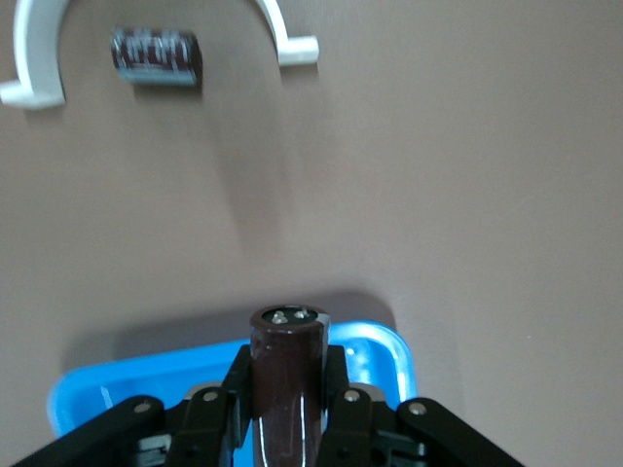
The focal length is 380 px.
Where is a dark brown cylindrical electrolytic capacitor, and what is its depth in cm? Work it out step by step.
Pixel: (288, 333)
Endpoints: (252, 386), (322, 386)
Size in the image = 322 − 252 = 70 px
True size ≈ 2.5 cm
Depth = focal length × true size ÷ size in the image = 380 × 2.5 ÷ 70 = 13.6 cm
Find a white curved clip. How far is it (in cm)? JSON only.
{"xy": [295, 51], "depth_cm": 22.7}
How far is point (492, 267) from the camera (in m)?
0.28
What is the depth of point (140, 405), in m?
0.11
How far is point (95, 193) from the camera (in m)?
0.27
